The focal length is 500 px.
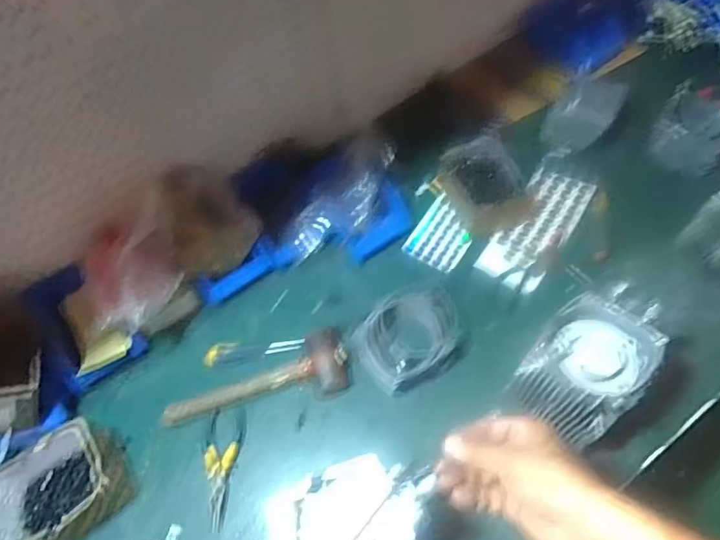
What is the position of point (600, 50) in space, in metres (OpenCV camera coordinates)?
(0.512, -0.469, 1.046)

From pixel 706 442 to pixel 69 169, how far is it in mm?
1552

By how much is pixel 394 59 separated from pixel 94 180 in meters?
0.622

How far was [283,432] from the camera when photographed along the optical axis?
74.9 centimetres

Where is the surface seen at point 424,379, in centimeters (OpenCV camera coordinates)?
(10.0, 16.9, 77.6)

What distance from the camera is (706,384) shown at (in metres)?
0.730

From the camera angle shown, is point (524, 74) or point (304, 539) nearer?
point (304, 539)

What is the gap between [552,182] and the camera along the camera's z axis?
91.9cm

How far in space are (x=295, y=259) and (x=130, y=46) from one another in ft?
1.309

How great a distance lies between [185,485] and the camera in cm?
73.1

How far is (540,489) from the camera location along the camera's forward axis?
388 millimetres

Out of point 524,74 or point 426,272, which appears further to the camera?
point 524,74

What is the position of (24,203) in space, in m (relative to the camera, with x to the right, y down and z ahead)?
(-0.461, -0.092, 0.689)

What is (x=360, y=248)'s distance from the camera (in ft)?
2.772

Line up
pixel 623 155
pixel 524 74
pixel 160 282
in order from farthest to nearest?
pixel 524 74 > pixel 623 155 > pixel 160 282

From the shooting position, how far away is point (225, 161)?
85.2cm

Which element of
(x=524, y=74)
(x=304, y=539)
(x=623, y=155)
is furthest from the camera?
(x=524, y=74)

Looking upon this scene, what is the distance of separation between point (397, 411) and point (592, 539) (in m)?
0.418

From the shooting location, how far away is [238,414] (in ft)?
2.501

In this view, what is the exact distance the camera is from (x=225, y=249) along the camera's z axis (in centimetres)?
78.4

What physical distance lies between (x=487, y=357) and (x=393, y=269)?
8.28 inches

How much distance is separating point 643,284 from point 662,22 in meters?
0.622

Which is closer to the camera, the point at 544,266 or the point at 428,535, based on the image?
the point at 428,535
